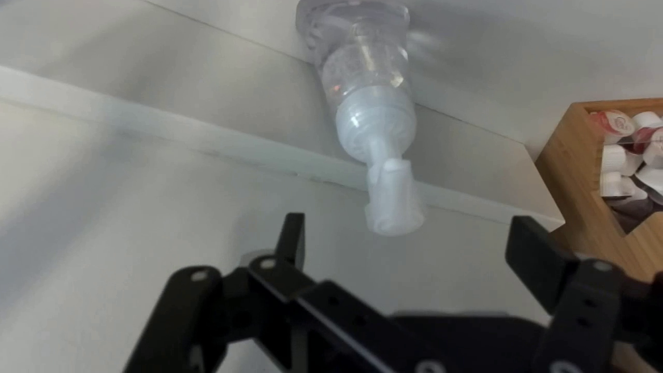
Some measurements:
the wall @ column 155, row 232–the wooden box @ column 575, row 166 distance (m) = 0.368
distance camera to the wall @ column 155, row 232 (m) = 0.193
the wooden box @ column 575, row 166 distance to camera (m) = 0.365
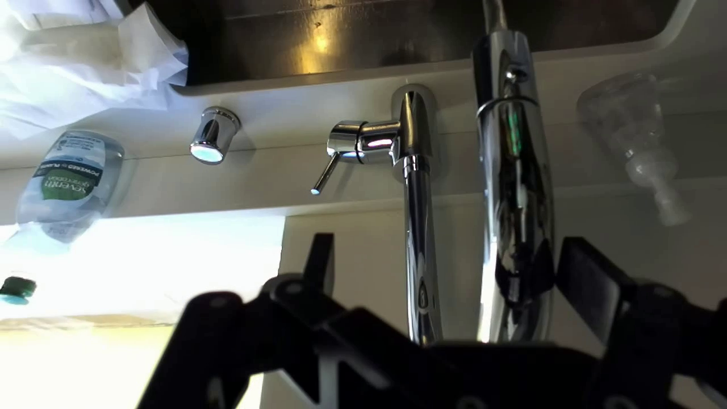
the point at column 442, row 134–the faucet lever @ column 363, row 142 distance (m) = 0.142
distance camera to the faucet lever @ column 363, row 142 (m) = 0.461
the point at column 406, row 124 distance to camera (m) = 0.458
